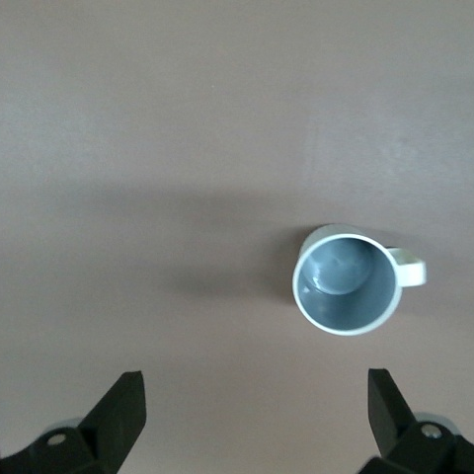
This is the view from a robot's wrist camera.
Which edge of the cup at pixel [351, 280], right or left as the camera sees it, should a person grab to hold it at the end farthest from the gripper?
right
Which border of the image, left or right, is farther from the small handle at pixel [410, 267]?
left
